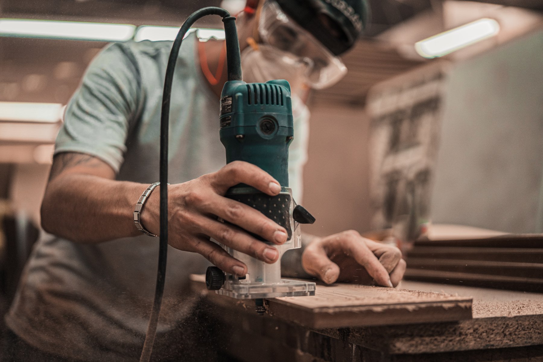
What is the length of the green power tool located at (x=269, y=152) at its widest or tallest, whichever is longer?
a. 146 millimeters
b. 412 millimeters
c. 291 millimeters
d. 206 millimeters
d.
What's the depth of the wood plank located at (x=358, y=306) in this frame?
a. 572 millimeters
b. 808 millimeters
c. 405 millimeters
a.
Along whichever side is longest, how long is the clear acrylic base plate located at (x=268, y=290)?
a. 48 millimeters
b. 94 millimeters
b.
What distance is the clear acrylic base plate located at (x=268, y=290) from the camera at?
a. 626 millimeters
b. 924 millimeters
a.
